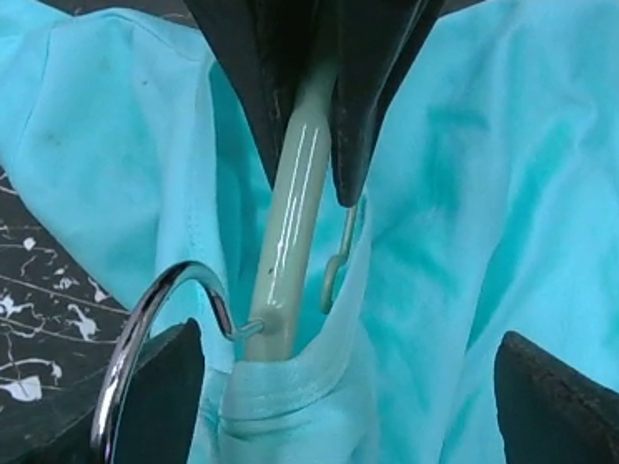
Operator: From the camera's point of view, is the surface at (195, 376) more than 10 cm away? True or false?
Robot: True
Operator: How far does the camera sit from the surface at (99, 64) (centimeters)?
Robot: 34.6 cm
Operator: Is the camera more than 80 cm away from the surface at (177, 14)? True or false?
Robot: False
Operator: Which of the surface at (248, 115) and the surface at (541, 7) is at the front, depth-wise?
Robot: The surface at (248, 115)
Operator: Depth of the surface at (390, 375) from the viewer (centimeters)?
Robot: 31.8 cm
Operator: Estimate the distance that separates the surface at (263, 321) and the surface at (177, 14). Report lengths in centimeters.
Robot: 26.1 cm
Operator: What's the z-distance of the surface at (263, 321) from the camera (centimeters)?
Robot: 15.6 cm
